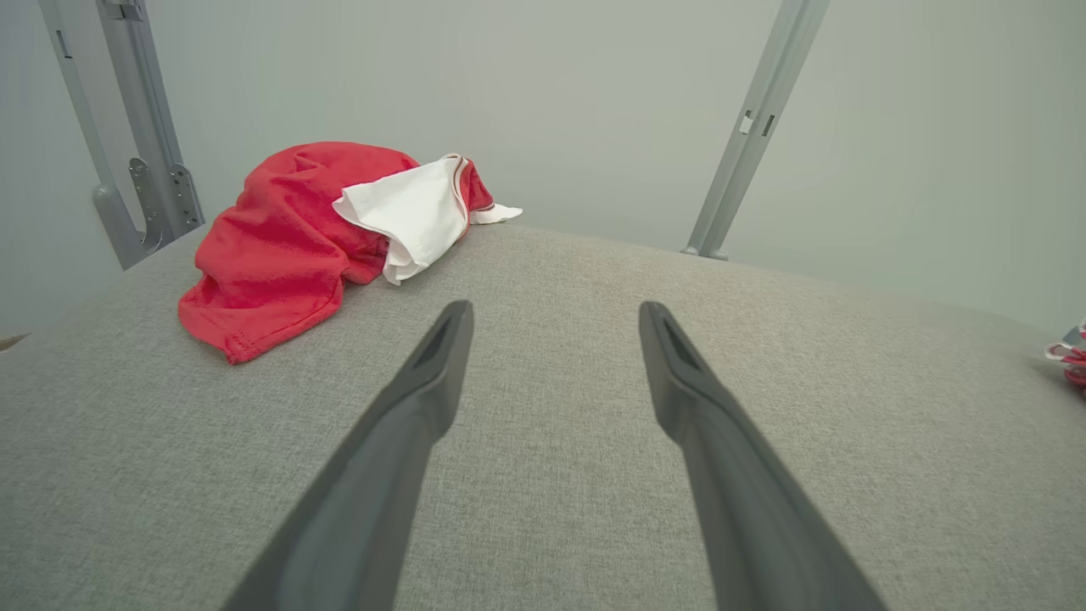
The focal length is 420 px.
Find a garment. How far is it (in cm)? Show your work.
Position in the image: (409, 206)
Opposite edges: (405, 170), (449, 246)
Span in the image = sqrt((449 - 405)^2 + (246 - 170)^2) = 88 px
Real span: about 7.2 cm
Distance = focal length * real span / span in the image = 420 * 7.2 / 88 = 34.4 cm
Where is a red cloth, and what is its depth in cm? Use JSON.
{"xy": [281, 253], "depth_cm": 28.6}
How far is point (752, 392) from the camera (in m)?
0.288
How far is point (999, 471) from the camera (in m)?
0.264
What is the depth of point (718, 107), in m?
0.675
